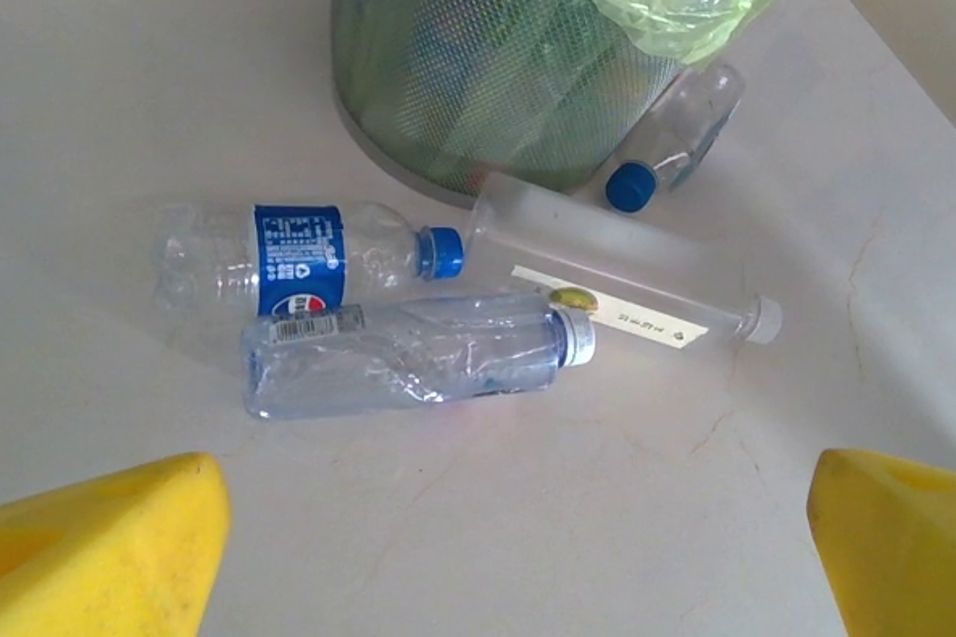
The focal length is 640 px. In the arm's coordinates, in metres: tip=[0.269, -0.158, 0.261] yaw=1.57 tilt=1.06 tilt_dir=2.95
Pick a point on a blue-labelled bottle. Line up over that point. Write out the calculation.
Blue-labelled bottle: at (297, 258)
Going straight down, the gripper lands at: (354, 606)
Offset right in the image ≈ -0.051 m
Offset up in the image ≈ 0.144 m
Image right, in the arm's axes = (cos(yaw), sin(yaw)) = (cos(1.57), sin(1.57)) = (0.001, 1.000)
Image up, in the arm's axes = (-sin(yaw), cos(yaw)) = (-1.000, 0.001)
Move = offset right × image right + offset up × image up = -0.051 × (0.001, 1.000) + 0.144 × (-1.000, 0.001) = (-0.144, -0.051) m
Goal = tip + move = (0.269, -0.158) + (-0.144, -0.051) = (0.125, -0.209) m
Distance to move = √((-0.144)² + (-0.051)²) = 0.153 m
Lined up before the move (within 0.02 m)? 0.153 ≥ 0.02, so no
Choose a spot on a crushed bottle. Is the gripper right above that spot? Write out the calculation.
Crushed bottle: at (410, 355)
Going straight down, the gripper lands at: (354, 606)
Offset right in the image ≈ 0.009 m
Offset up in the image ≈ 0.105 m
Image right, in the arm's axes = (cos(yaw), sin(yaw)) = (cos(1.57), sin(1.57)) = (0.001, 1.000)
Image up, in the arm's axes = (-sin(yaw), cos(yaw)) = (-1.000, 0.001)
Move = offset right × image right + offset up × image up = 0.009 × (0.001, 1.000) + 0.105 × (-1.000, 0.001) = (-0.105, 0.009) m
Goal = tip + move = (0.269, -0.158) + (-0.105, 0.009) = (0.164, -0.149) m
Distance to move = √((-0.105)² + 0.009²) = 0.105 m
Lined up (within 0.02 m)? 0.105 ≥ 0.02, so no
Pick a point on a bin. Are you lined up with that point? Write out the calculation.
Bin: at (460, 39)
Going straight down, the gripper lands at: (354, 606)
Offset right in the image ≈ 0.008 m
Offset up in the image ≈ 0.227 m
Image right, in the arm's axes = (cos(yaw), sin(yaw)) = (cos(1.57), sin(1.57)) = (0.001, 1.000)
Image up, in the arm's axes = (-sin(yaw), cos(yaw)) = (-1.000, 0.001)
Move = offset right × image right + offset up × image up = 0.008 × (0.001, 1.000) + 0.227 × (-1.000, 0.001) = (-0.227, 0.008) m
Goal = tip + move = (0.269, -0.158) + (-0.227, 0.008) = (0.042, -0.150) m
Distance to move = √((-0.227)² + 0.008²) = 0.227 m
Lined up (within 0.02 m)? 0.227 ≥ 0.02, so no
